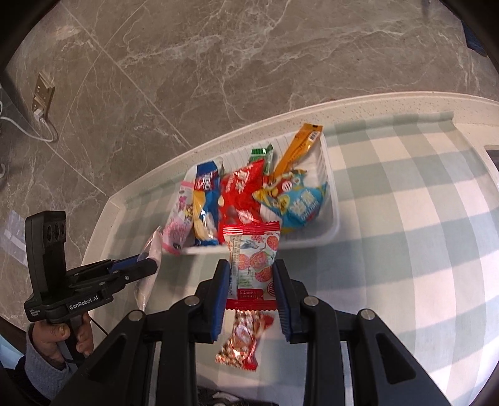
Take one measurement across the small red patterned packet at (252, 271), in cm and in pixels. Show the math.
True size ≈ 5.8 cm
Endpoints: (251, 223), (253, 310)
Size in the image = sqrt((253 - 251)^2 + (310 - 223)^2) = 87 px
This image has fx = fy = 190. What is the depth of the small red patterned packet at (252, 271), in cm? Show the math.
Depth = focal length * true size / size in the image = 190 * 5.8 / 87 = 12.7 cm
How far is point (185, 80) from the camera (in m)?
0.238
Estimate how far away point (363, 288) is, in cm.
15.8
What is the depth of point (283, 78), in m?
0.226
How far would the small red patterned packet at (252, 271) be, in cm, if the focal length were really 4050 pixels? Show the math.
Depth = focal length * true size / size in the image = 4050 * 5.8 / 87 = 270.0 cm
